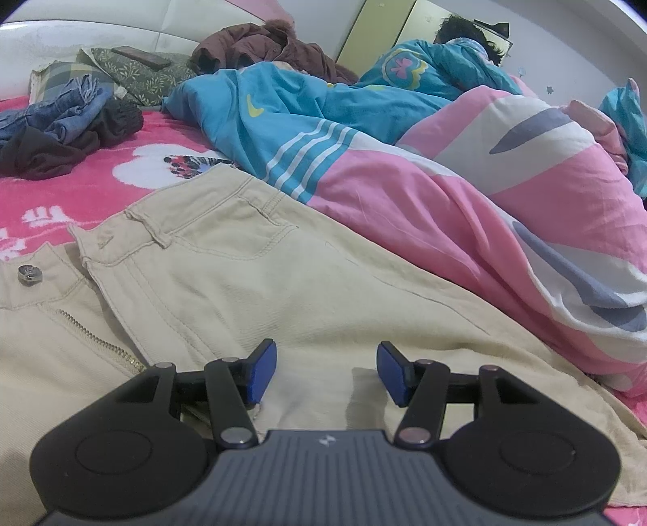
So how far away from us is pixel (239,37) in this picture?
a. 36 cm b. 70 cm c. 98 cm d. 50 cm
b
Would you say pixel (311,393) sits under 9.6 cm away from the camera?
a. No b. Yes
a
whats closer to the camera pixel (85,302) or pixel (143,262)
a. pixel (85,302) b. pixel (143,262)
a
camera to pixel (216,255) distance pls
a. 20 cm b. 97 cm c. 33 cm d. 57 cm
a
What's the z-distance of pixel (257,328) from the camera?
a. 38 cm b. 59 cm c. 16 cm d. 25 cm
c
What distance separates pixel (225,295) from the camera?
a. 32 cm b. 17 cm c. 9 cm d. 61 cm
b
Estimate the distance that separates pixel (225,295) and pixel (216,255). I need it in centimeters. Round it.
4 cm
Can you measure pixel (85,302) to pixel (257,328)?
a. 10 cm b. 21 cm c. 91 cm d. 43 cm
a
